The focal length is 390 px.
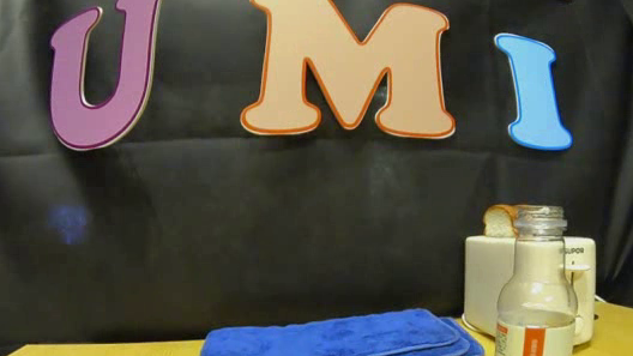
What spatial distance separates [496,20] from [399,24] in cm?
22.3

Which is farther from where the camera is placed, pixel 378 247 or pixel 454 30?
pixel 454 30

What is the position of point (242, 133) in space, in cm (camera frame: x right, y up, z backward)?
(-10.8, 7.8, -56.1)

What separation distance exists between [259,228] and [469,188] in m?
0.344

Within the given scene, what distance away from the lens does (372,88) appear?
1.967ft

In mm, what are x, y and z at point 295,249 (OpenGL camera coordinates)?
(-31, -118, -552)

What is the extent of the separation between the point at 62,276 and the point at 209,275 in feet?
0.826

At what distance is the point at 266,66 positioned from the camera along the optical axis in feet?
1.864

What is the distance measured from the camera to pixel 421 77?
0.618 meters

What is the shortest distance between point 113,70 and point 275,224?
38.3 centimetres

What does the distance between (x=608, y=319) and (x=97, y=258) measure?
832mm

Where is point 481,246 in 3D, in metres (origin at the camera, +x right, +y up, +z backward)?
(0.241, -0.106, -0.516)

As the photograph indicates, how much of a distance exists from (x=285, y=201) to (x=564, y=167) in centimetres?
52.1

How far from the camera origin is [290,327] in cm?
49.9

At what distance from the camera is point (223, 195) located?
550 mm

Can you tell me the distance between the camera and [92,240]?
1.696ft

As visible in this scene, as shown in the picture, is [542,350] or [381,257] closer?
[542,350]

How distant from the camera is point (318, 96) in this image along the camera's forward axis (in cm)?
58.4

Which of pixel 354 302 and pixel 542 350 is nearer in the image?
pixel 542 350

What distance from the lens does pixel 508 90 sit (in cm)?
64.2

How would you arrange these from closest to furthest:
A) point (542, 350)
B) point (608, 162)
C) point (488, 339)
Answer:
point (542, 350) → point (488, 339) → point (608, 162)

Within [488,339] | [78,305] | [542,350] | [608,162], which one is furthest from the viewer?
[608,162]

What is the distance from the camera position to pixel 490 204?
60.2 cm
